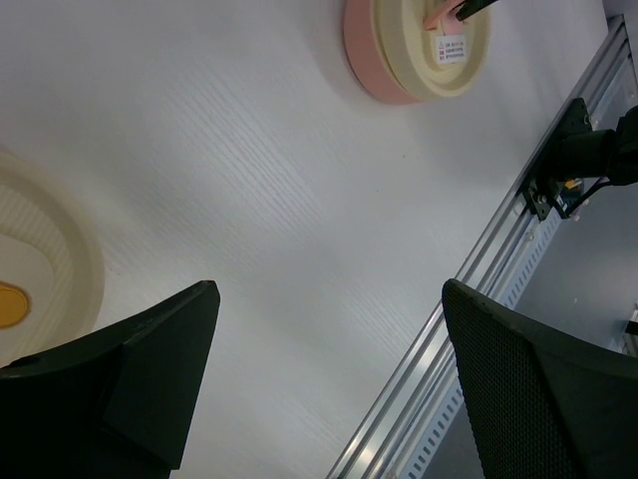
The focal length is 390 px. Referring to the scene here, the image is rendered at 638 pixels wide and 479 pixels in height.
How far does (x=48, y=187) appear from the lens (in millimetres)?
166

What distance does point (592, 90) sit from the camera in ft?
2.011

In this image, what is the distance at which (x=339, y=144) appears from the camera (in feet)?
1.096

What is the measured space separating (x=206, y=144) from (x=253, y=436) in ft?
0.755

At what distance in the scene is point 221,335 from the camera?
288 mm

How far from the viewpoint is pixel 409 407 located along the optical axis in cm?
42.1

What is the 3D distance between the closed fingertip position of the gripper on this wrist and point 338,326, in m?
0.213

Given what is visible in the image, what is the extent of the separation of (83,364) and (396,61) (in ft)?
0.938

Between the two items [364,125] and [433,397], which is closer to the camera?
[364,125]

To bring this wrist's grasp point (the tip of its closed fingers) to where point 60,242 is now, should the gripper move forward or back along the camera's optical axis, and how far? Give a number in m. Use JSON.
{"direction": "forward", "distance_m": 0.026}

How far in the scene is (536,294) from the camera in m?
0.565

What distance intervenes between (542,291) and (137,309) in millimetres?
552

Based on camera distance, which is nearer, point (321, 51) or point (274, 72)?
point (274, 72)

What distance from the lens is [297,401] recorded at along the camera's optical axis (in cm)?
33.5

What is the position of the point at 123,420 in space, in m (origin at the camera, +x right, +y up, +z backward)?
(-0.044, -0.039, -0.083)

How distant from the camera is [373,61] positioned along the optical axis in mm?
302

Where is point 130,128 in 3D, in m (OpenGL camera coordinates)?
(-0.120, 0.069, -0.239)

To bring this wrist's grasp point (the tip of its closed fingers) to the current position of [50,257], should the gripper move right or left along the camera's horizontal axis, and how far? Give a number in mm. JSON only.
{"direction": "left", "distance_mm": 123}

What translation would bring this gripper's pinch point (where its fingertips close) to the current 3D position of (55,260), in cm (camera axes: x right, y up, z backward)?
(-12.2, 1.0, -2.4)

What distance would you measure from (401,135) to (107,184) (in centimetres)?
25.9

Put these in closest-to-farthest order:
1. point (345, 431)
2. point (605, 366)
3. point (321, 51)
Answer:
point (605, 366) < point (321, 51) < point (345, 431)

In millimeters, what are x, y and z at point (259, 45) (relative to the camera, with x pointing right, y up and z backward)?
(-47, 142, -283)

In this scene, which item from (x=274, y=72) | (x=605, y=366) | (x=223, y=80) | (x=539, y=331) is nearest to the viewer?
(x=605, y=366)

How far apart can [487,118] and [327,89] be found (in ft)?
0.766

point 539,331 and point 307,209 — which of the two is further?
point 307,209

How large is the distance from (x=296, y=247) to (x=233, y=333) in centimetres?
8.3

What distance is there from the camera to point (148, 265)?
0.253 meters
